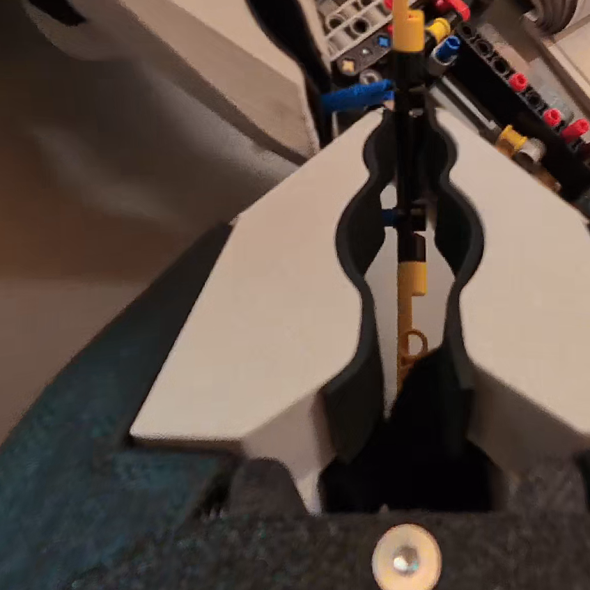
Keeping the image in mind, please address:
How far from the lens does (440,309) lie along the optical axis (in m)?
0.183

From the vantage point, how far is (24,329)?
16.3 centimetres

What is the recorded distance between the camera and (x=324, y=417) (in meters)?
0.074

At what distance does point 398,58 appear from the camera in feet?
0.414

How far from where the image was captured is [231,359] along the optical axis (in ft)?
0.261

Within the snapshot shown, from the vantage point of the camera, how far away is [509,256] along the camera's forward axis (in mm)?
84

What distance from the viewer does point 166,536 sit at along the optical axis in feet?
0.200
